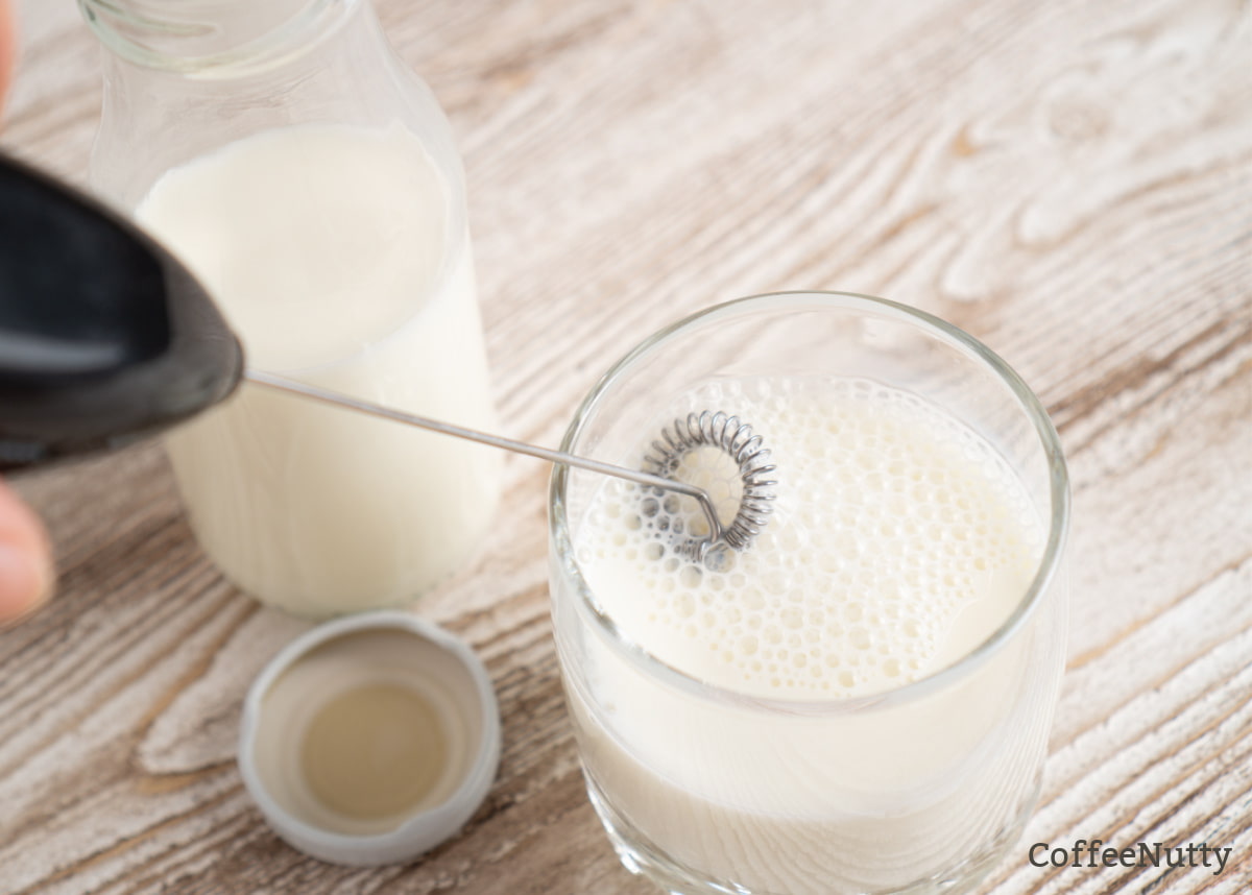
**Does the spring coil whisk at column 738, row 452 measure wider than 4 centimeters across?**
no

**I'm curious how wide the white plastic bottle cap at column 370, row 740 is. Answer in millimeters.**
47 millimeters

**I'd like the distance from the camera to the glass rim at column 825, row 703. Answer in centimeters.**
28.3 centimeters

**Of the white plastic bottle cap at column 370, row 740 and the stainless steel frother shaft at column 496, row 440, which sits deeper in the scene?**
the white plastic bottle cap

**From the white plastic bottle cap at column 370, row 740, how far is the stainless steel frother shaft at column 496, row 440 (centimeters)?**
9.0 centimeters

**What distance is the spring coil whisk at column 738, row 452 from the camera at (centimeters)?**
32.5 centimeters

